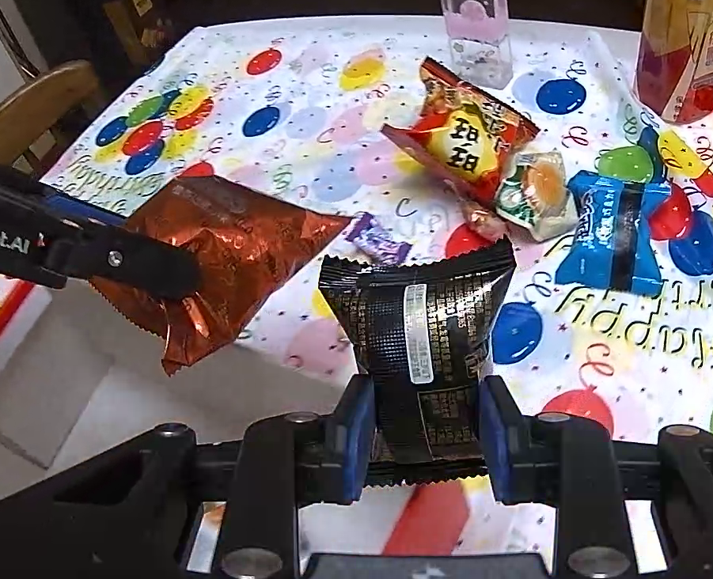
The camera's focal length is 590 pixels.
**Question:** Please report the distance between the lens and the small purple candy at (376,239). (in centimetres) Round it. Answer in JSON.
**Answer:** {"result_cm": 40}

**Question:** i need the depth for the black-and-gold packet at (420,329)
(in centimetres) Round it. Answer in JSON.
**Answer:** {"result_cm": 14}

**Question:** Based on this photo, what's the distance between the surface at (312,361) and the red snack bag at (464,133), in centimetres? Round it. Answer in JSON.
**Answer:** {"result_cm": 18}

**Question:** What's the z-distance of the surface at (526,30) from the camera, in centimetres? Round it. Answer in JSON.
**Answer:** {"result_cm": 54}

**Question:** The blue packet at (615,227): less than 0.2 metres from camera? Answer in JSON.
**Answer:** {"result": false}

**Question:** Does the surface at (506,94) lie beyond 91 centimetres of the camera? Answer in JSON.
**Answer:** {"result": false}

